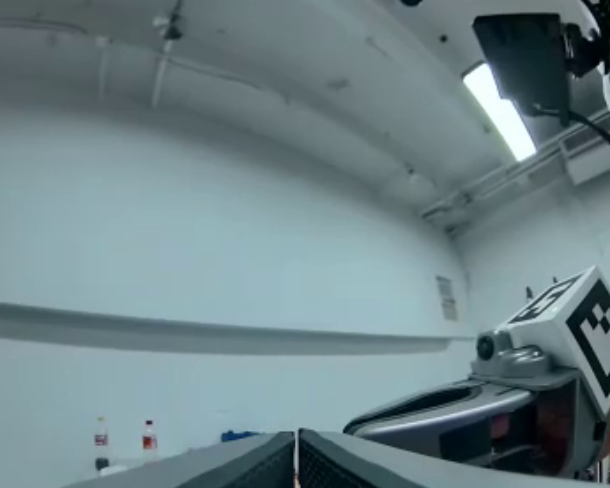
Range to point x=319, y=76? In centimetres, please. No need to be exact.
206 cm.

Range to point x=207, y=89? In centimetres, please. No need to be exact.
187 cm.

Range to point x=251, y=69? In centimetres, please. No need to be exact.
187 cm.

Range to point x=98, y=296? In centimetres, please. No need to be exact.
111 cm.

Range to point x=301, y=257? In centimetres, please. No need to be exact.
196 cm.

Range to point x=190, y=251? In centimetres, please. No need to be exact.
150 cm.

